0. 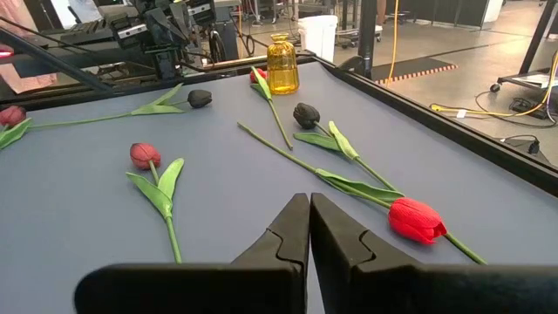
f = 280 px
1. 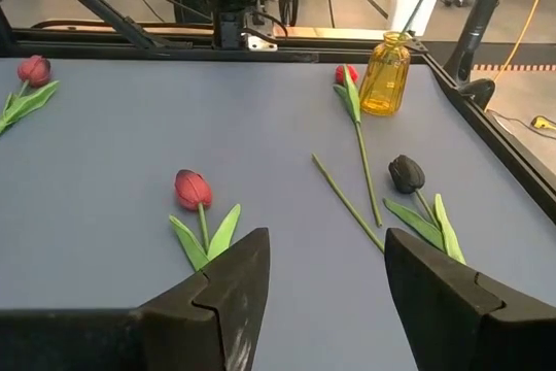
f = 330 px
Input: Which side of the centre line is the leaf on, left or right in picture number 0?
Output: left
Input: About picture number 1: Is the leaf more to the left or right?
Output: right
